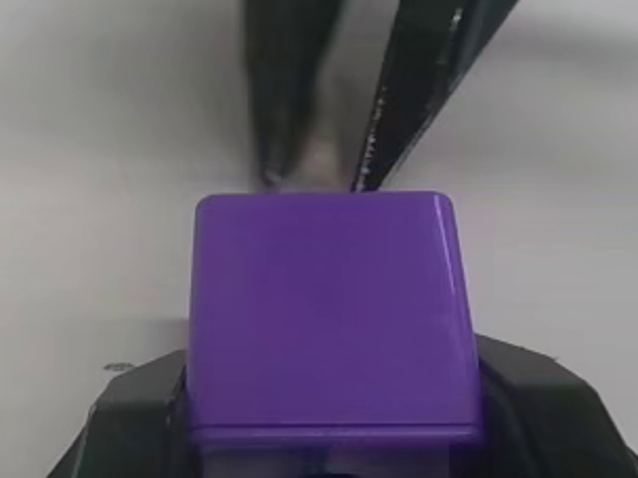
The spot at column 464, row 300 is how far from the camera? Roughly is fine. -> approximately 3 inches
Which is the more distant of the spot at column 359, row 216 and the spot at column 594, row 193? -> the spot at column 594, row 193
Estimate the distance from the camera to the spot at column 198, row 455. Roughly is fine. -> approximately 3 inches
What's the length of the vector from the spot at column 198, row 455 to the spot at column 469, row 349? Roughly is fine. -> approximately 1 inch
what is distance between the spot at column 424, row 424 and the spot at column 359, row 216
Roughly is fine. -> approximately 1 inch
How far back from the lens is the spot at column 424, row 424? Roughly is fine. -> approximately 3 inches
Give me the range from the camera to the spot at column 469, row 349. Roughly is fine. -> approximately 3 inches
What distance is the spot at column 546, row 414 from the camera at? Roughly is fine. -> approximately 3 inches
